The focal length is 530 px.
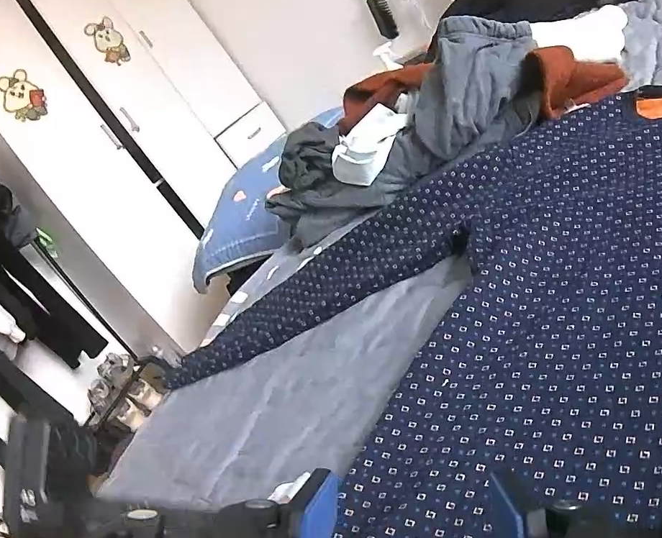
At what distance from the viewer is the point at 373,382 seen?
42.2 centimetres

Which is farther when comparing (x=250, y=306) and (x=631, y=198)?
(x=250, y=306)

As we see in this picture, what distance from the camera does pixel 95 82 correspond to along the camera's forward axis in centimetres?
193.9

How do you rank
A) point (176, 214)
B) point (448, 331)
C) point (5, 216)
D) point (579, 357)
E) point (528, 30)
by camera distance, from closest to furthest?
1. point (579, 357)
2. point (448, 331)
3. point (528, 30)
4. point (5, 216)
5. point (176, 214)

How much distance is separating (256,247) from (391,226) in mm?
657

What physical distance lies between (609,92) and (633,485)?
576mm

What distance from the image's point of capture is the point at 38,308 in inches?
68.13

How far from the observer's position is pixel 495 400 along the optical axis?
30.2cm

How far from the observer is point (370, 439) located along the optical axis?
0.335 meters

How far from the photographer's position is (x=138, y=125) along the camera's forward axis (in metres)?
2.055

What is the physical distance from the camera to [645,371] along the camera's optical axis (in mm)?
248

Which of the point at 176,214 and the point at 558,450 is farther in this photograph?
the point at 176,214

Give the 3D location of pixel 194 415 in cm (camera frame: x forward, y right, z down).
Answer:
(58.5, -15.9, 16.1)

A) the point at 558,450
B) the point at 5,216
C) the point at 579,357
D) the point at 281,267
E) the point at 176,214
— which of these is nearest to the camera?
the point at 558,450

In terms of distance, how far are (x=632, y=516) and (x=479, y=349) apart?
0.563 feet

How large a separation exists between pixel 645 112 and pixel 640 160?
4.86 inches

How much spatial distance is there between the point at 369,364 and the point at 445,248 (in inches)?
5.44

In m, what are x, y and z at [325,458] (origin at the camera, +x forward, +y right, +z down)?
(0.377, -0.006, 0.138)

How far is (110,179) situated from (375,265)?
172.2 centimetres

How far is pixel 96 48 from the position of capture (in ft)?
6.424

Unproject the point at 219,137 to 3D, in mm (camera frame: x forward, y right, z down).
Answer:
(2344, -508, -601)

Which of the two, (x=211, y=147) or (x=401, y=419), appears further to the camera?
(x=211, y=147)

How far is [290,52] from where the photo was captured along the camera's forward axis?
2.312 meters
